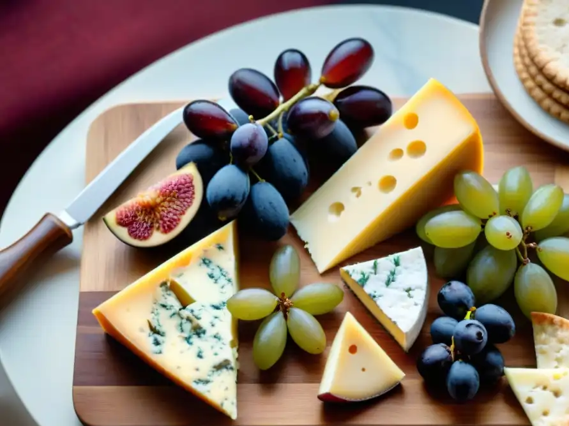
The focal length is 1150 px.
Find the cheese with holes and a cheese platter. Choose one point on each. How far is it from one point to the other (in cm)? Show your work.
Cheese with holes: at (391, 177), depth ≈ 64.9 cm
Cheese platter: at (335, 270), depth ≈ 64.6 cm
Offset across the image ≈ 6.1 cm
Depth offset = 64.9 - 64.6 = 0.3 cm
Straight-line distance = √(offset across the image² + depth offset²) = √(6.1² + 0.3²) = 6.1 cm
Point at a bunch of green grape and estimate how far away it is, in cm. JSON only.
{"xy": [509, 238], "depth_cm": 60.1}
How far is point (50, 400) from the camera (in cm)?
61.9
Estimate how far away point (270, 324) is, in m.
0.605
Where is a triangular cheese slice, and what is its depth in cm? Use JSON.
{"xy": [185, 318], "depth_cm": 60.6}
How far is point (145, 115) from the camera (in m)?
0.691
